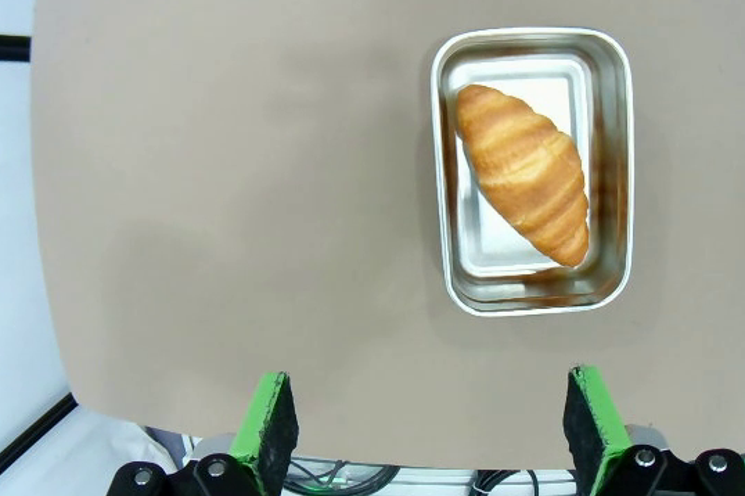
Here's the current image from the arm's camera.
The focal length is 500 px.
So how long's the bread croissant at column 526, row 164? I need it in mm. Tell me briefly. 127 mm, roughly.
How far do you reckon the bread croissant at column 526, row 164 is from the container at column 569, row 74? I need it in mm. Answer in a sentence. I get 86 mm.
What's the grasp width for the bread croissant at column 526, row 164? I need it in mm. Answer in a sentence. It's about 67 mm across.
Depth of the container at column 569, row 74 from the viewer? I need it in mm. Answer in a sentence. The camera is 335 mm from the container at column 569, row 74.
